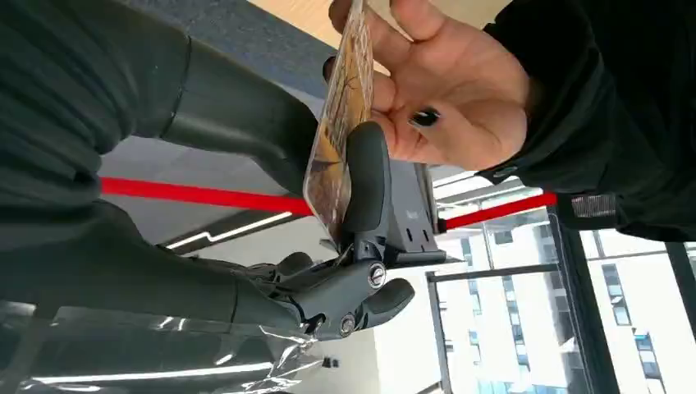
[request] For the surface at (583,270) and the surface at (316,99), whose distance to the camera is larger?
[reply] the surface at (583,270)
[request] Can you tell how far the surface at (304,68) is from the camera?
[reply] roughly 5.7 feet
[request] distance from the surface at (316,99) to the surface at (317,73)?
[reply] roughly 0.8 feet
